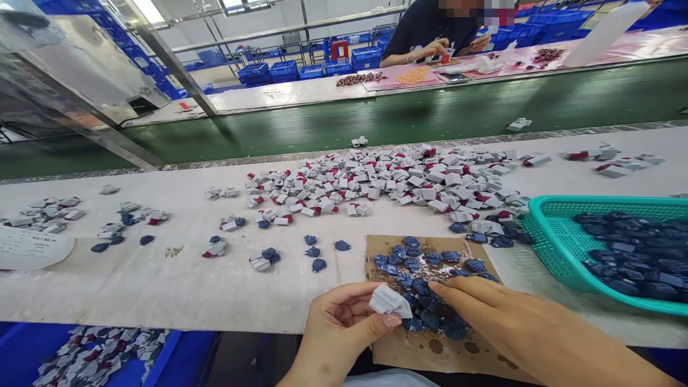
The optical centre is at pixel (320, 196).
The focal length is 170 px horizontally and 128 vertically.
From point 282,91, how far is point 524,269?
111.2cm

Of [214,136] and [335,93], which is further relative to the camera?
[214,136]

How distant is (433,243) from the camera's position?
0.823 ft

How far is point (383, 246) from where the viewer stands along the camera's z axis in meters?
0.26

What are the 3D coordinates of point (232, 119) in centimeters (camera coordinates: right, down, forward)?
(-232.4, -271.1, 449.8)

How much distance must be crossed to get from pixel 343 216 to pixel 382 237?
0.08 metres

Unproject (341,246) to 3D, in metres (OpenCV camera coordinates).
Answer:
(0.033, 0.103, 0.259)

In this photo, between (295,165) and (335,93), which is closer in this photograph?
(295,165)

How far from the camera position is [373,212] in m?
0.30

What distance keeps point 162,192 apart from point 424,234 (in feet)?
1.89

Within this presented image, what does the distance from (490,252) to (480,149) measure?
10.81 inches

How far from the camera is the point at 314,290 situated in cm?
23.0

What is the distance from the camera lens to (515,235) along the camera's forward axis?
0.24 meters

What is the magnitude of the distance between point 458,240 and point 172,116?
1200mm

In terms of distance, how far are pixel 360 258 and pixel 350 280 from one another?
0.136 feet

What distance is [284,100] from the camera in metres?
0.72

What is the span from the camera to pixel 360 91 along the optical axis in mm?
693

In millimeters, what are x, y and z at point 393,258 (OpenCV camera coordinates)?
(100, 113, 232)

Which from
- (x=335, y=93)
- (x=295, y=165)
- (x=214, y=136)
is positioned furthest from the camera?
(x=214, y=136)

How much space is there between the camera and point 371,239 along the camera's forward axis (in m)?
0.27

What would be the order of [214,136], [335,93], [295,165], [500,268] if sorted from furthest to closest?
1. [214,136]
2. [335,93]
3. [295,165]
4. [500,268]

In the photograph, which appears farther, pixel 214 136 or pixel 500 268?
pixel 214 136

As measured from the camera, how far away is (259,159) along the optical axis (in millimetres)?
456
